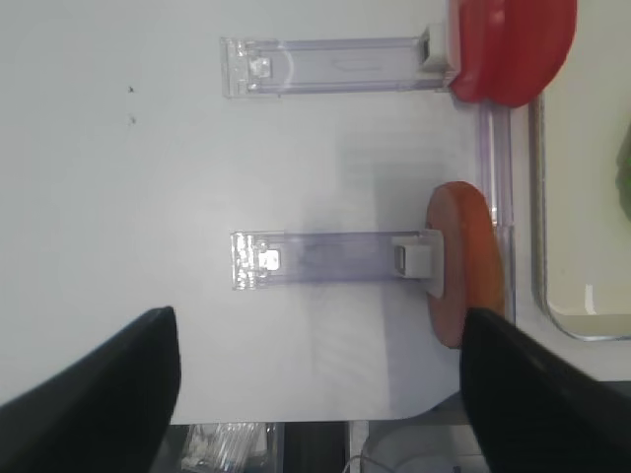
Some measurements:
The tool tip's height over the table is 8.0 in.
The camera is 12.7 in above the table.
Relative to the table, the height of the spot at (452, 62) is 1.7 in.
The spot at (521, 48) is 3.0 in above the table.
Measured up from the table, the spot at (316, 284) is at 0.0 in.
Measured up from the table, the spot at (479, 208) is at 3.4 in.
